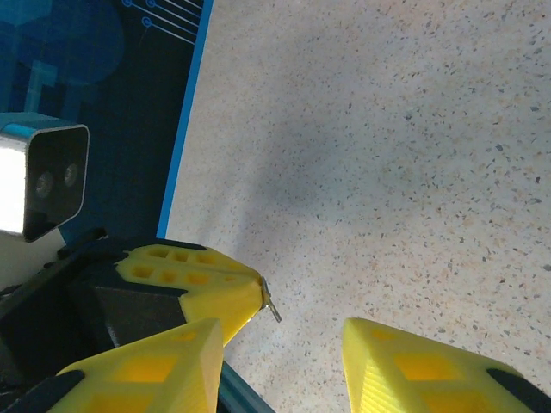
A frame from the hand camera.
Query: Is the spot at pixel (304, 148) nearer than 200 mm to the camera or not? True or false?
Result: false
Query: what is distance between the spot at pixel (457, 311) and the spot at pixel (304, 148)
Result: Somewhere around 208 mm.
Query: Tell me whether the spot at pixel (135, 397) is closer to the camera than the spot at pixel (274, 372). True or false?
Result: true
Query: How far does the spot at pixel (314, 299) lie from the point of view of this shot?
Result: Somewhere near 305 mm.
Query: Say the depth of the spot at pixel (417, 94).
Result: Approximately 254 mm.
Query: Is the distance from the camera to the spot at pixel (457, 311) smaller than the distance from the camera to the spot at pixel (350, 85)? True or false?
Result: true
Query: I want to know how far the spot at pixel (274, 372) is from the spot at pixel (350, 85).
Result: Best guess: 285 mm.
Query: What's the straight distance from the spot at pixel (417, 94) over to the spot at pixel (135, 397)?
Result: Just about 265 mm.
